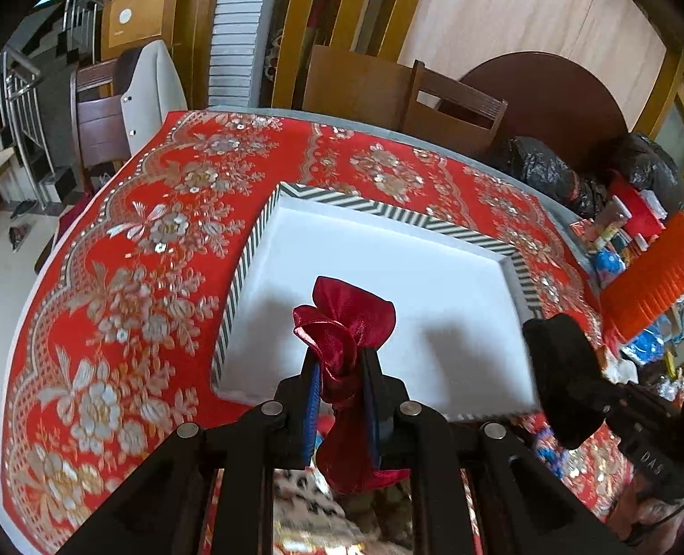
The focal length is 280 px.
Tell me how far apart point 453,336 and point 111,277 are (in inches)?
14.03

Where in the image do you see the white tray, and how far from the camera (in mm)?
[388,261], 299 mm

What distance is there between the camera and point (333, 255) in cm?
28.7

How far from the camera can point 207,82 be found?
799 millimetres

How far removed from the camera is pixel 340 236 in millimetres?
306

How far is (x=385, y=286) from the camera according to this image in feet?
0.913

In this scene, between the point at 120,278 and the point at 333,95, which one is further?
the point at 333,95

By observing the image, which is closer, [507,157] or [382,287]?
[382,287]

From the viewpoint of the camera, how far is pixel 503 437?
5.9cm

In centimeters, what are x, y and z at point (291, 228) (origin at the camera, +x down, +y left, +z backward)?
(-5.4, 5.5, -29.7)

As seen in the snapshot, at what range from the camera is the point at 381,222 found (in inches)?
12.68

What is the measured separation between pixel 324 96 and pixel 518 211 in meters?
0.755

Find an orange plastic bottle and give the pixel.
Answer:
[654,275]

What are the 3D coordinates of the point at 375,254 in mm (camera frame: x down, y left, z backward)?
(-25, -36, -301)

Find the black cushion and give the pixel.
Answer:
(563,369)

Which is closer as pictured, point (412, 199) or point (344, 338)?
point (344, 338)

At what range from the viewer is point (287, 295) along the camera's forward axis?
0.246 m

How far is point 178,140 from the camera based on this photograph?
380 millimetres

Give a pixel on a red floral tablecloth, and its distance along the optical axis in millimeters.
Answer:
[131,270], 221 millimeters

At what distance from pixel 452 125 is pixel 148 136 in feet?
3.347

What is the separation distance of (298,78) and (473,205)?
2.796 feet

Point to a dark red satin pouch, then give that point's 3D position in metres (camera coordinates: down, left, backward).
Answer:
(349, 324), at (0.022, -0.004, -0.128)
